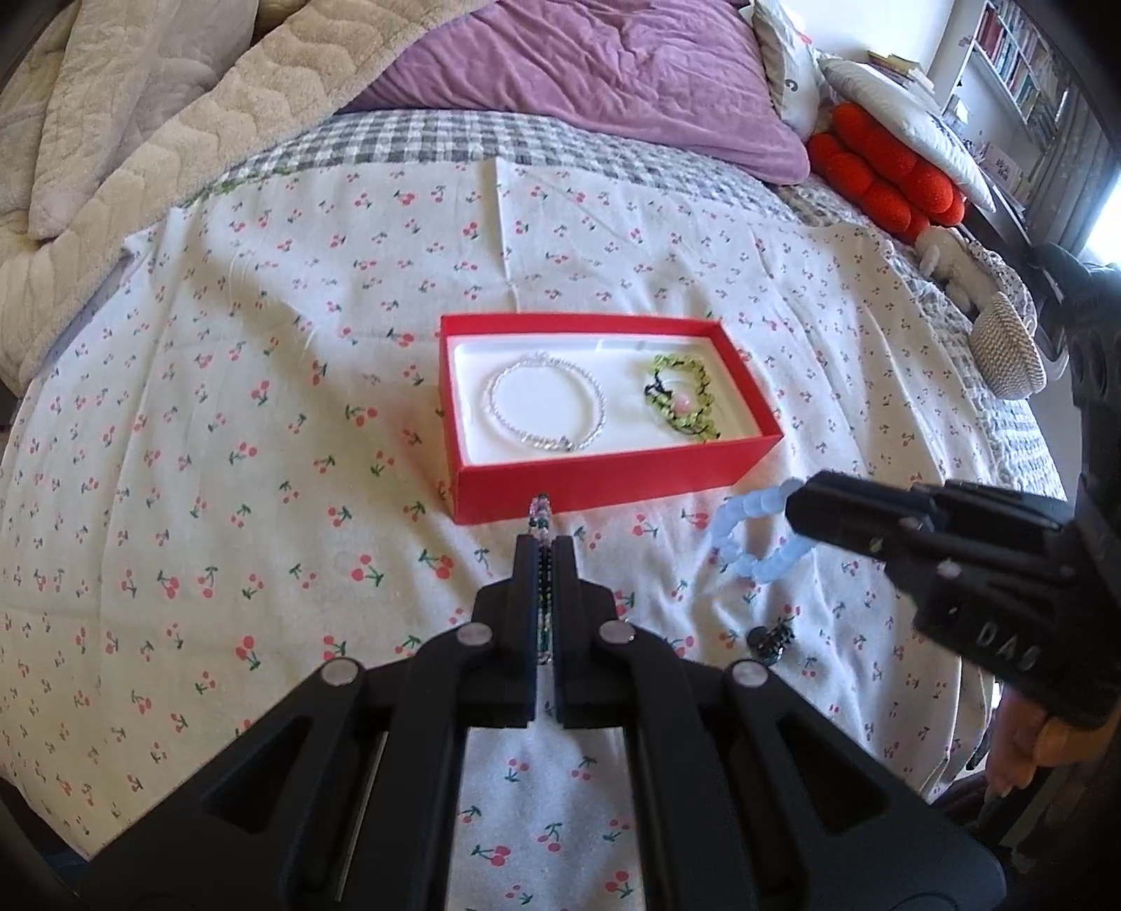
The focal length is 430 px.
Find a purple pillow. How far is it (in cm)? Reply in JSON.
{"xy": [596, 76], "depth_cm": 45.2}
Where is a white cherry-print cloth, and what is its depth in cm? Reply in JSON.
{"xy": [245, 392], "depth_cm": 21.8}
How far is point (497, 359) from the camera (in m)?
0.226
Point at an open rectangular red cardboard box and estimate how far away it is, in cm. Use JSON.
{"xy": [596, 483], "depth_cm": 20.3}
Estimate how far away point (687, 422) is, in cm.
22.9
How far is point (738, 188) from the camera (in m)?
0.458
